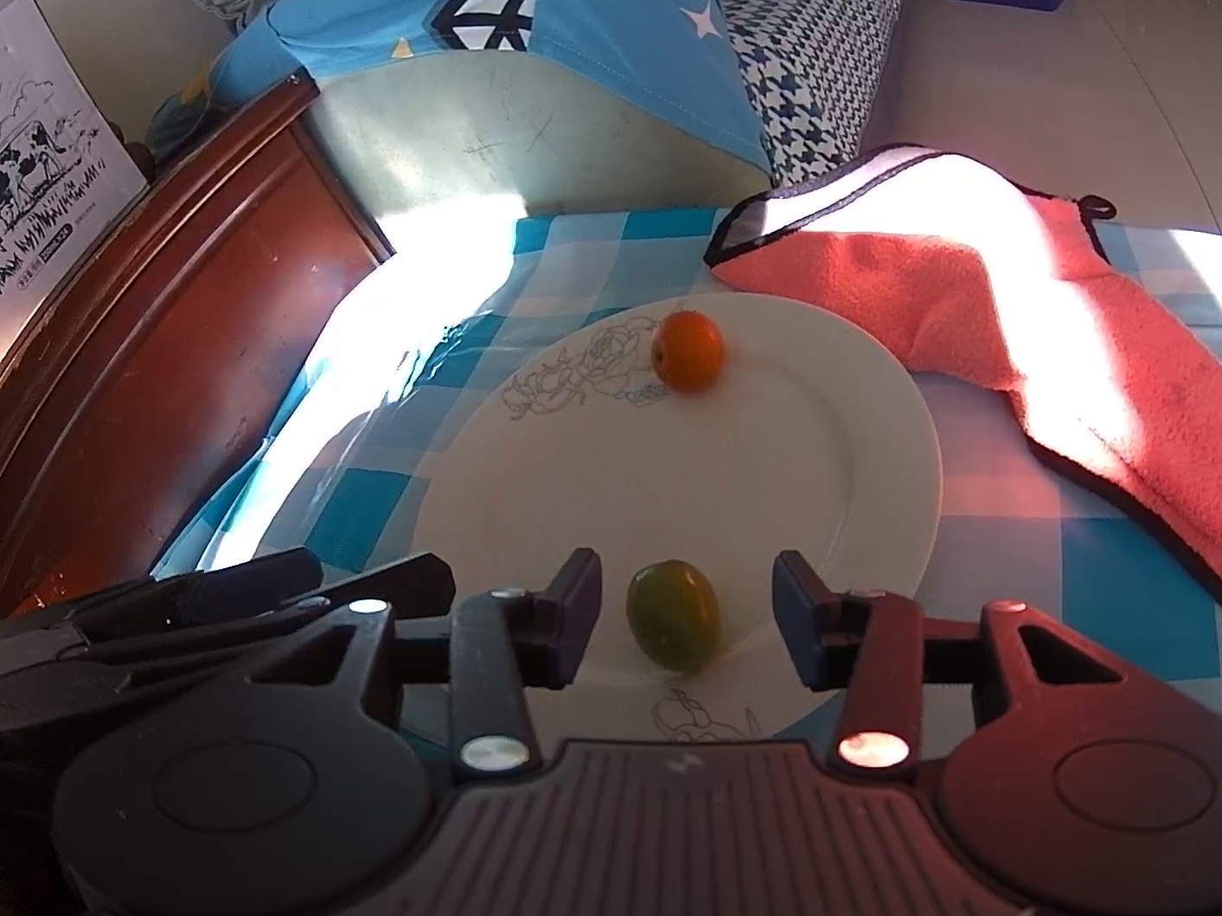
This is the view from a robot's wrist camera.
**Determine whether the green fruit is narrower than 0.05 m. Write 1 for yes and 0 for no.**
1

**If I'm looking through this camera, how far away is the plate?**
~0.228 m

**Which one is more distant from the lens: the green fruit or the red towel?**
The red towel

